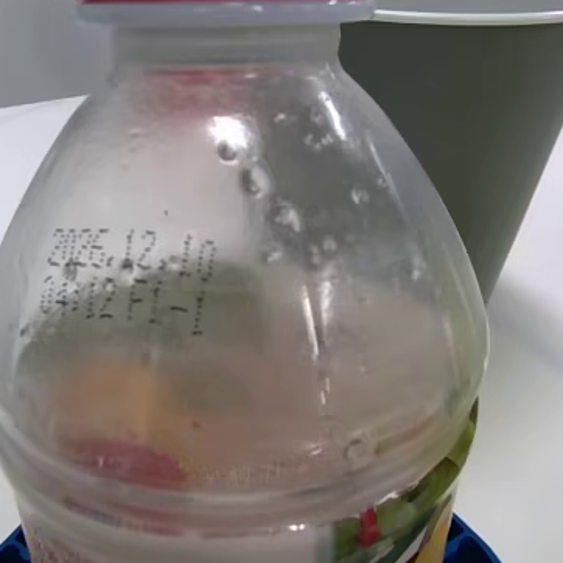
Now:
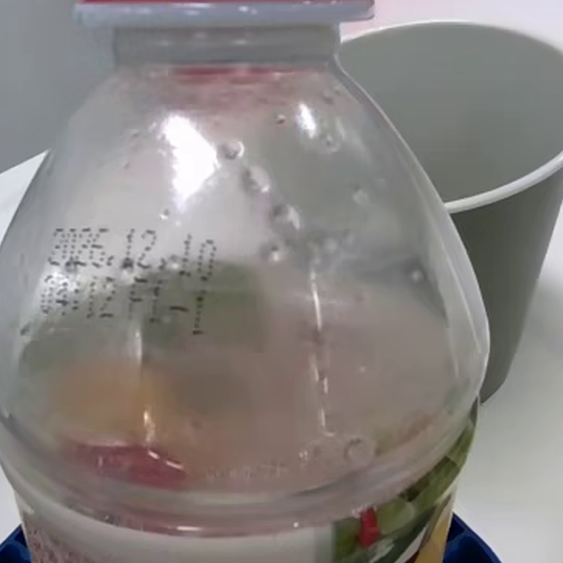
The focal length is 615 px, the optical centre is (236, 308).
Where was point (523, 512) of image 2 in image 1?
[479, 482]
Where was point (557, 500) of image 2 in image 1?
[517, 473]
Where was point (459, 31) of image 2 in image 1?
out of view
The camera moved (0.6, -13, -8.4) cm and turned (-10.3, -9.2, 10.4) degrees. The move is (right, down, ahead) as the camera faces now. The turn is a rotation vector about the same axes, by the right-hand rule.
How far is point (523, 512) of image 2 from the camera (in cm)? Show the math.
Match in image 1: (479, 482)
Lens distortion: small
With the camera's turn undone = (479, 482) rotated by (10.3, 9.2, -10.4) degrees = (612, 319)
Shift in y = 319 - 512 = -193 px
Pixels from centre = 319 - 308 = 11 px
Depth = (focal length * move down - pixels from centre * move ahead) / shift = (615 * (-13) - 11 * (-8.4)) / (-193) = (-7995 - (-92.4)) / (-193) = -7902.6 / (-193) = 40.9 cm
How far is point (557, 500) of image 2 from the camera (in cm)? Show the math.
Match in image 1: (517, 473)
Lens distortion: small
With the camera's turn undone = (517, 473) rotated by (10.3, 9.2, -10.4) degrees = (655, 303)
Shift in y = 303 - 500 = -197 px
Pixels from centre = 303 - 308 = -5 px
Depth = (focal length * move down - pixels from centre * move ahead) / shift = (615 * (-13) - (-5) * (-8.4)) / (-197) = (-7995 - 42) / (-197) = -8037 / (-197) = 40.8 cm
